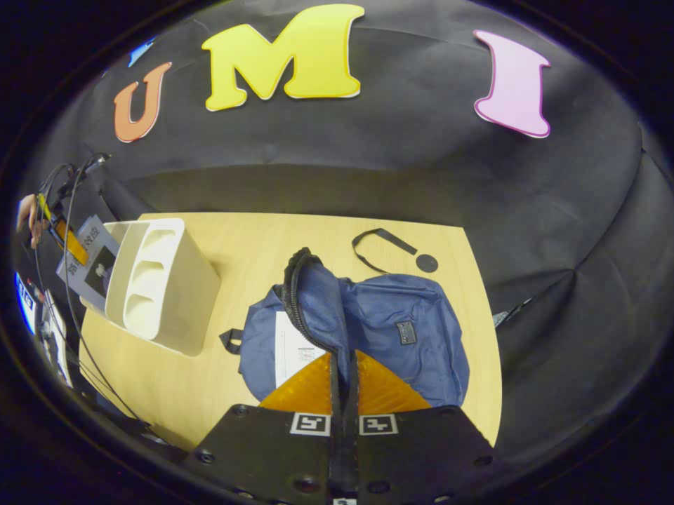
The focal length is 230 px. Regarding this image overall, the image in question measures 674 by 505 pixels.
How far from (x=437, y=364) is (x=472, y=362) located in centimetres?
10.5

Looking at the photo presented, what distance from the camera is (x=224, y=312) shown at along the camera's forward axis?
16.95 inches

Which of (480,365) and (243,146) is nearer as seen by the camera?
(480,365)

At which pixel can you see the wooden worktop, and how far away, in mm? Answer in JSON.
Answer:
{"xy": [262, 245], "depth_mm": 571}

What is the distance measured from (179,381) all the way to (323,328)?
1.378ft

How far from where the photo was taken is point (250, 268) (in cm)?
51.6

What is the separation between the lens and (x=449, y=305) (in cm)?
39.1

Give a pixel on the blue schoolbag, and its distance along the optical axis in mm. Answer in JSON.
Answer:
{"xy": [403, 330], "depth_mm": 373}

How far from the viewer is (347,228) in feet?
2.015

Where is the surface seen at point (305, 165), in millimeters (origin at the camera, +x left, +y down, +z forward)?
(74, -231, 500)

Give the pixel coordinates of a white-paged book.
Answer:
(294, 354)

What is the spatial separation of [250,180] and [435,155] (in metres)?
0.455

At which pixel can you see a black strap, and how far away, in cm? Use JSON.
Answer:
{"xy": [397, 241], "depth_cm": 57.7}

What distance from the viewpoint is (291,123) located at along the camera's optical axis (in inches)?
16.45

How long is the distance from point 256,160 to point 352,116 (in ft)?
0.844

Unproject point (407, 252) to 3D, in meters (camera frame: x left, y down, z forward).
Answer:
(-0.173, -0.002, 0.549)

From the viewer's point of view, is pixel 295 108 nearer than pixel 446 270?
Yes

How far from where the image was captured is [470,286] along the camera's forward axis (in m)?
0.474

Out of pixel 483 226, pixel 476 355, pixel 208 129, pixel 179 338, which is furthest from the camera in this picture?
pixel 483 226

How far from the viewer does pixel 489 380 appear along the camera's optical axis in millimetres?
308

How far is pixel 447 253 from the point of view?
1.798ft
